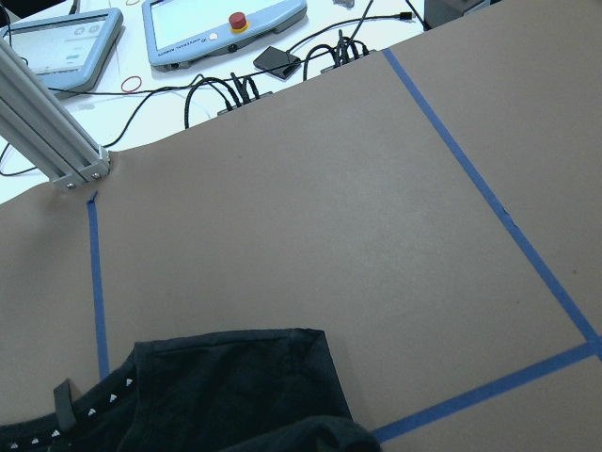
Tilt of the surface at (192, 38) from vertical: 88°
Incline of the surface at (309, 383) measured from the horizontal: 10°
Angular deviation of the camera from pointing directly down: 33°
